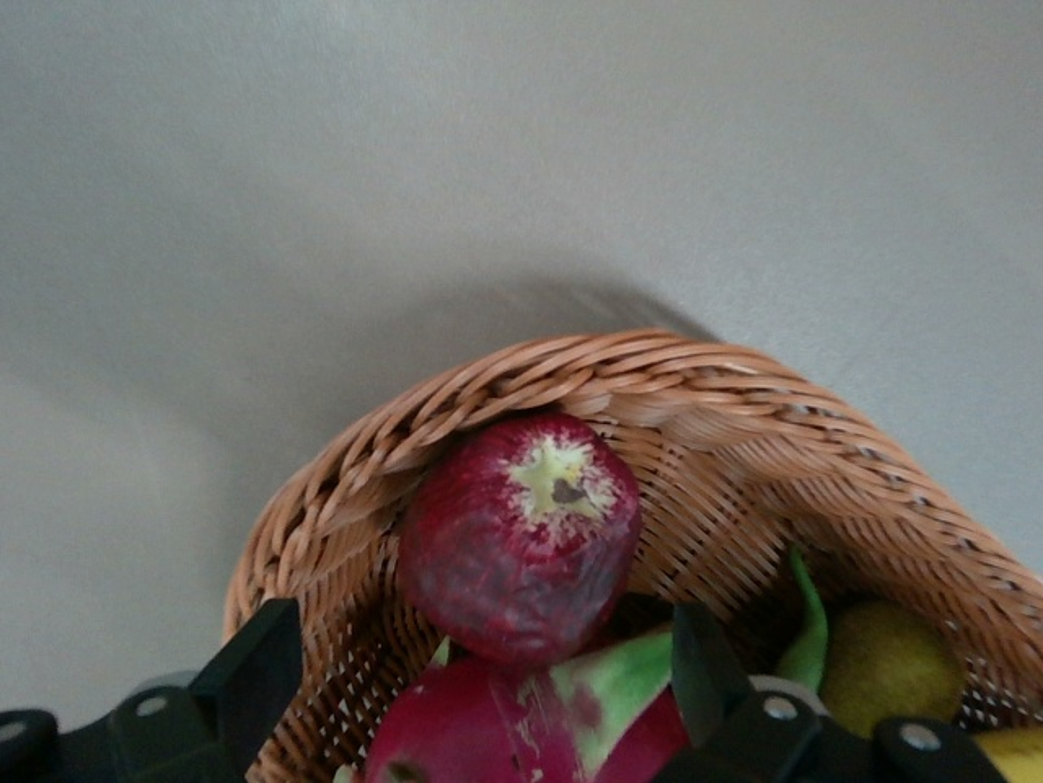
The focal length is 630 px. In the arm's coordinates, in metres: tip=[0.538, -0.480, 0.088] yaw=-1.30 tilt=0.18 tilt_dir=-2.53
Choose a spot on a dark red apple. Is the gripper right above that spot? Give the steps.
Dark red apple: pixel (519, 539)
Going straight down, the gripper lands at: (486, 627)
Offset right in the picture ≈ 0.009 m
Offset up in the picture ≈ 0.025 m
Picture right, in the arm's axes = (cos(yaw), sin(yaw)) = (cos(-1.30), sin(-1.30)) = (0.267, -0.964)
Picture up, in the arm's axes = (-sin(yaw), cos(yaw)) = (0.964, 0.267)
Move = offset right * picture right + offset up * picture up = 0.009 * (0.267, -0.964) + 0.025 * (0.964, 0.267) = (0.027, -0.002) m
New position = tip + move = (0.538, -0.480) + (0.027, -0.002) = (0.565, -0.482) m
Length of the move = sqrt(0.027^2 + (-0.002)^2) = 0.027 m
Lined up (within 0.02 m)? 0.027 >= 0.02, so no
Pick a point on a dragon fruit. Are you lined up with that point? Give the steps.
Dragon fruit: pixel (489, 734)
Going straight down, the gripper lands at: (486, 627)
Offset right in the picture ≈ 0.000 m
Offset up in the picture ≈ -0.038 m
Picture right, in the arm's axes = (cos(yaw), sin(yaw)) = (cos(-1.30), sin(-1.30)) = (0.267, -0.964)
Picture up, in the arm's axes = (-sin(yaw), cos(yaw)) = (0.964, 0.267)
Move = offset right * picture right + offset up * picture up = 0.000 * (0.267, -0.964) + (-0.038) * (0.964, 0.267) = (-0.037, -0.010) m
New position = tip + move = (0.538, -0.480) + (-0.037, -0.010) = (0.501, -0.490) m
Length of the move = sqrt((-0.037)^2 + (-0.010)^2) = 0.038 m
Lined up (within 0.02 m)? 0.038 >= 0.02, so no
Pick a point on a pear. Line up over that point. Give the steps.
Pear: pixel (888, 663)
Going straight down, the gripper lands at: (486, 627)
Offset right in the picture ≈ 0.136 m
Offset up in the picture ≈ -0.043 m
Picture right, in the arm's axes = (cos(yaw), sin(yaw)) = (cos(-1.30), sin(-1.30)) = (0.267, -0.964)
Picture up, in the arm's axes = (-sin(yaw), cos(yaw)) = (0.964, 0.267)
Move = offset right * picture right + offset up * picture up = 0.136 * (0.267, -0.964) + (-0.043) * (0.964, 0.267) = (-0.005, -0.143) m
New position = tip + move = (0.538, -0.480) + (-0.005, -0.143) = (0.533, -0.623) m
Length of the move = sqrt((-0.005)^2 + (-0.143)^2) = 0.143 m
Lined up already (within 0.02 m)? 0.143 >= 0.02, so no
